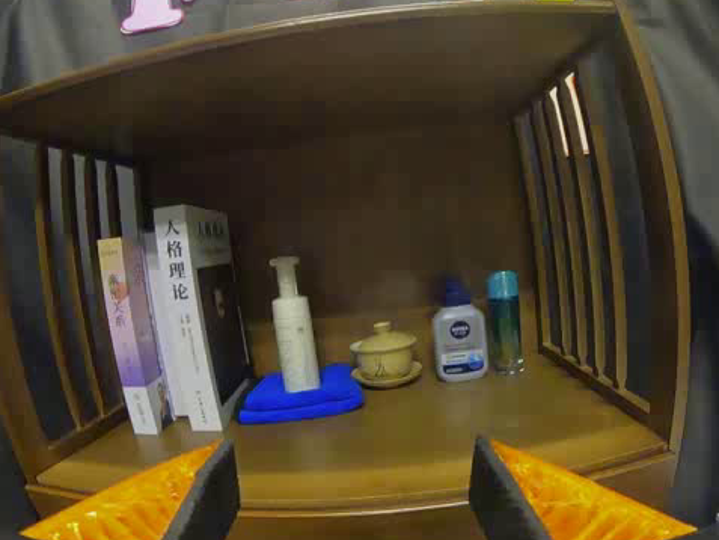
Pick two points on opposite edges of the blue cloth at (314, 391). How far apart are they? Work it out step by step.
Physical size ≈ 13.1 cm
Opposite edges: (242, 403), (359, 385)
Size in pixels = √((359 - 242)² + (403 - 385)²) = 118 px
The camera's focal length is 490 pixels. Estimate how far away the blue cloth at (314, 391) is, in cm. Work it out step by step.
Distance = focal length · physical size / size in pixels = 490 · 13.1 / 118 = 54.4 cm
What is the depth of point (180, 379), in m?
0.511
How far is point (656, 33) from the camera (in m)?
1.161
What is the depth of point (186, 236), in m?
0.490
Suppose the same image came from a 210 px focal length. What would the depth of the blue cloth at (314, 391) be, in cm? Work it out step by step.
Distance = focal length · physical size / size in pixels = 210 · 13.1 / 118 = 23.3 cm
